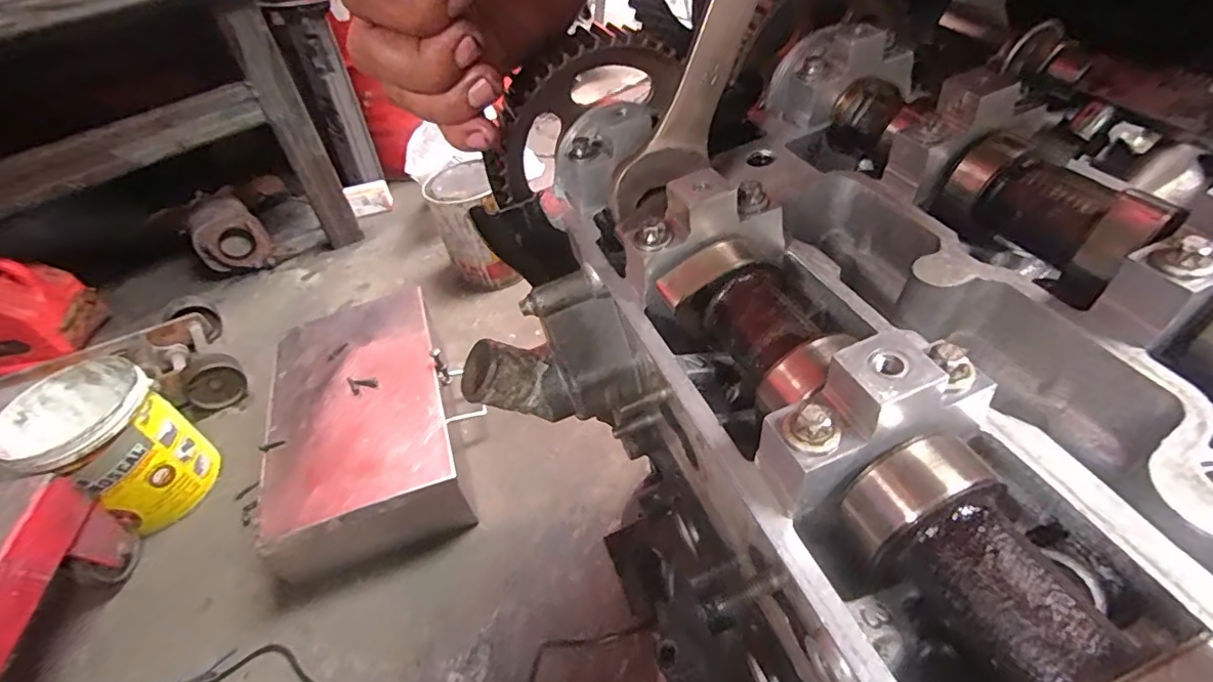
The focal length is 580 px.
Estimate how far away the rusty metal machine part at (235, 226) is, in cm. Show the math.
Endpoints: (186, 233), (269, 233)
Real size ≈ 17.8 cm
Size in pixels = 269 − 186 = 83 px
Depth = focal length × real size ÷ size in pixels = 580 × 17.8 ÷ 83 = 124.4 cm
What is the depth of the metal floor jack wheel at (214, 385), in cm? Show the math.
Endpoints: (180, 384), (248, 384)
Real size ≈ 11.5 cm
Size in pixels = 248 − 180 = 68 px
Depth = focal length × real size ÷ size in pixels = 580 × 11.5 ÷ 68 = 98.1 cm
